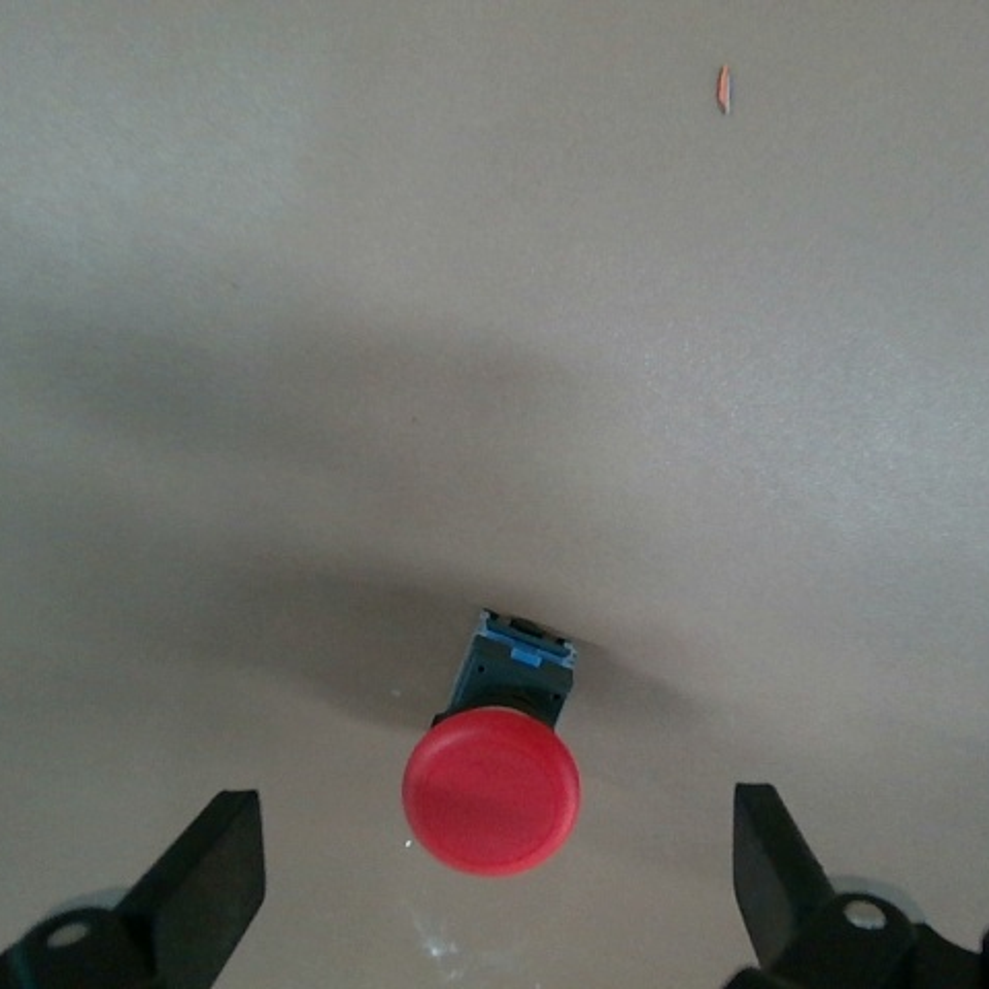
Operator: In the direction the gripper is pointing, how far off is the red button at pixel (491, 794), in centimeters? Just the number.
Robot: 0.5
